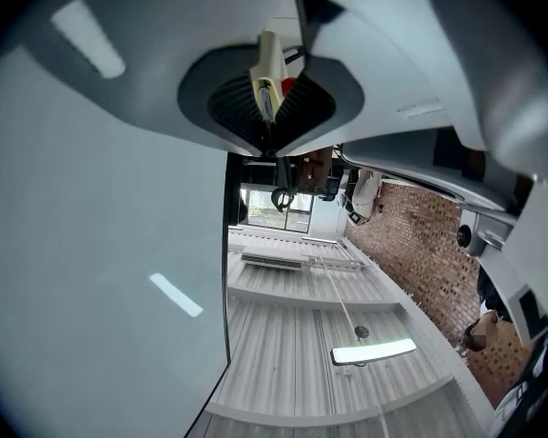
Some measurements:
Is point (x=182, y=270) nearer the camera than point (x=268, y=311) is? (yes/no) Yes.
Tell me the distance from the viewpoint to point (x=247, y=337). 1.55m.
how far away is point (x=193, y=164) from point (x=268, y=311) 2.46m.
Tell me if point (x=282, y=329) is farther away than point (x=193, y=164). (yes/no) Yes.
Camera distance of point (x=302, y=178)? 1.45m.
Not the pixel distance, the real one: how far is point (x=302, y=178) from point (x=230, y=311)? 2.16m.
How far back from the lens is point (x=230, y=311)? 1.95m.
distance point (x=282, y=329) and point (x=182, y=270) 2.20m.
